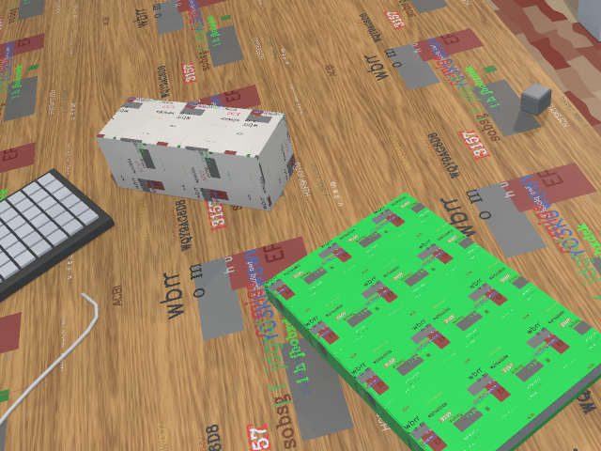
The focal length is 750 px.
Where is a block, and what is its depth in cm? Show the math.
Location: (535, 99)
Edges: (521, 93), (549, 104)
Size in the image = sqrt((549 - 521)^2 + (104 - 93)^2) = 30 px
Physical size: about 3.3 cm
Distance = focal length * physical size / size in the image = 750 * 3.3 / 30 = 82.5 cm
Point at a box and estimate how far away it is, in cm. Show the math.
Location: (199, 151)
Edges: (96, 139), (295, 164)
Size in the image = sqrt((295 - 96)^2 + (164 - 139)^2) = 201 px
Physical size: about 21.0 cm
Distance = focal length * physical size / size in the image = 750 * 21.0 / 201 = 78.4 cm
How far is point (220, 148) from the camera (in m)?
0.73
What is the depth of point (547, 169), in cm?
74.3
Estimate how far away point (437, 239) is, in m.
0.67
